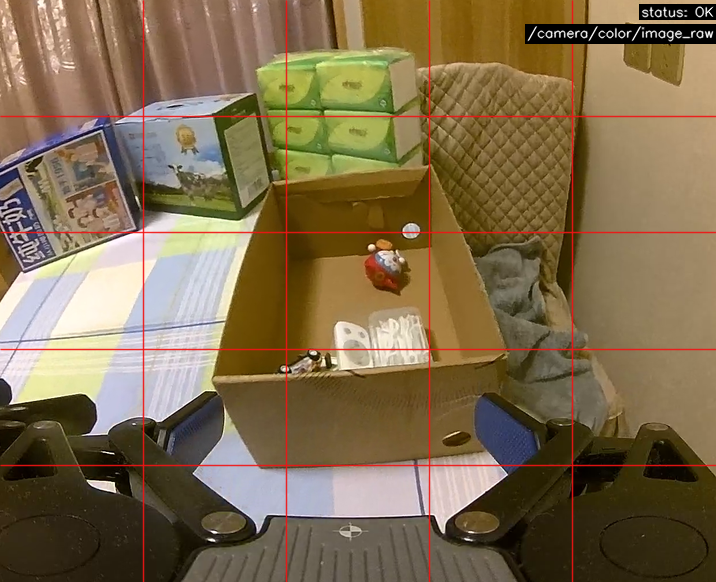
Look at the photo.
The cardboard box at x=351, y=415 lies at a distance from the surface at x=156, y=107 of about 728 millimeters.
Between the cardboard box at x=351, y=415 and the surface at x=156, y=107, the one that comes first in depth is the cardboard box at x=351, y=415.
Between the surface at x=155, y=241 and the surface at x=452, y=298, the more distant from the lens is the surface at x=155, y=241.
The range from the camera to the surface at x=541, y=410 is 702 millimeters.
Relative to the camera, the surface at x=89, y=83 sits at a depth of 1361 millimeters.
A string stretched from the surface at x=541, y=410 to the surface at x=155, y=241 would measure 755 millimeters.
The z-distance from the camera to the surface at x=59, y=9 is 1122 millimeters.
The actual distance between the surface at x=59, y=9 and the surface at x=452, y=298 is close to 1818 millimeters.
